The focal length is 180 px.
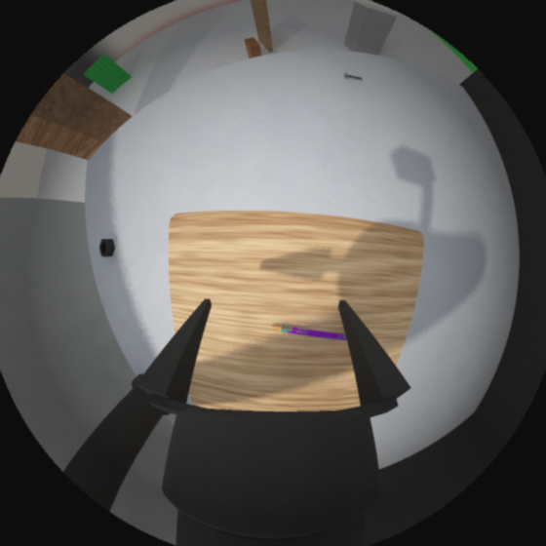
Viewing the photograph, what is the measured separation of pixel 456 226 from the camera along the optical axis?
0.476 feet

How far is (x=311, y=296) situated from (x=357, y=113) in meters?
0.22

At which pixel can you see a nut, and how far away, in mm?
(109, 248), 176 mm

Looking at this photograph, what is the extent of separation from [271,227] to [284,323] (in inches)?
3.83

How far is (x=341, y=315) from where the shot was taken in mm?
124

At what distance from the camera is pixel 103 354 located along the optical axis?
0.28m

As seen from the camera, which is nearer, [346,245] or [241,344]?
[346,245]

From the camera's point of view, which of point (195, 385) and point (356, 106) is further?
point (195, 385)

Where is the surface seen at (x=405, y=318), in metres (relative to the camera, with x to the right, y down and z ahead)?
(0.158, 0.054, 0.170)

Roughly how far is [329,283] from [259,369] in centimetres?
12.9

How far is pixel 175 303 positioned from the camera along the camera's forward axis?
0.19 metres

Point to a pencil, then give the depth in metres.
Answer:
(309, 332), 0.174 metres

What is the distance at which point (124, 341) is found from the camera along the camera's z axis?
0.21 meters

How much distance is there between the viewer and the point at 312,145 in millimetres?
150

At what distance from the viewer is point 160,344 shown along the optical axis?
20.4cm

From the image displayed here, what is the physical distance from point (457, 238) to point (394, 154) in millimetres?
142

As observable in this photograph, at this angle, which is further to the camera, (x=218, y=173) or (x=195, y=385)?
(x=195, y=385)

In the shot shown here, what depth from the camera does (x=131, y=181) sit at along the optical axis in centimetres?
17.0

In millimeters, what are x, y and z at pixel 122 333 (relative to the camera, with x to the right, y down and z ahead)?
(-248, 100, 211)
